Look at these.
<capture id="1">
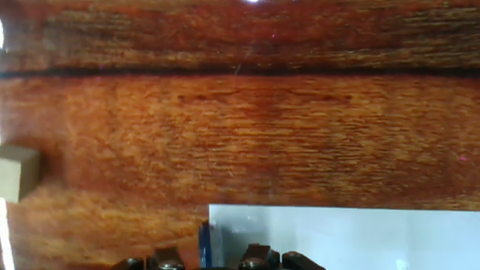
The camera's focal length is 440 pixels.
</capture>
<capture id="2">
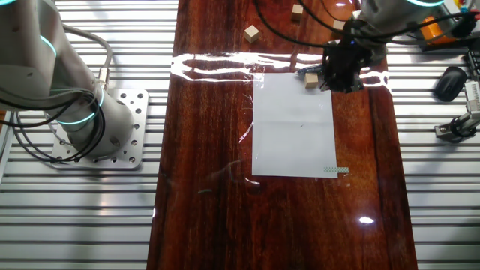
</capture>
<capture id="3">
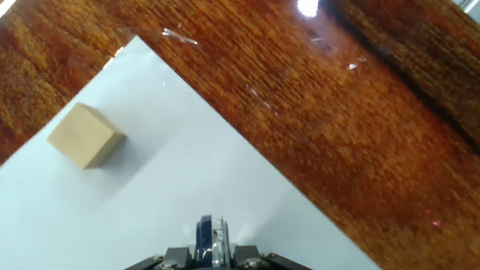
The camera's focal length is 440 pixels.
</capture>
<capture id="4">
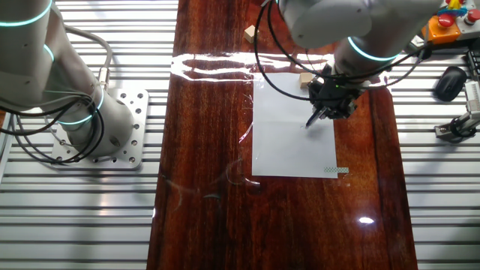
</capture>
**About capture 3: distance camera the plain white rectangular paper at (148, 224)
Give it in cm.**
29.1

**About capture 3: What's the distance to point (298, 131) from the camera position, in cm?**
29.5

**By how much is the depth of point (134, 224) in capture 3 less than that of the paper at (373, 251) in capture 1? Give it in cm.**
4.7

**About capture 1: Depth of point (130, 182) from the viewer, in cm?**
32.9

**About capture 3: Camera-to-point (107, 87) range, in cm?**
29.6

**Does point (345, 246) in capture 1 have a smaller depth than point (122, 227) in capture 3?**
Nope.

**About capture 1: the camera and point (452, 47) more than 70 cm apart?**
Nope.

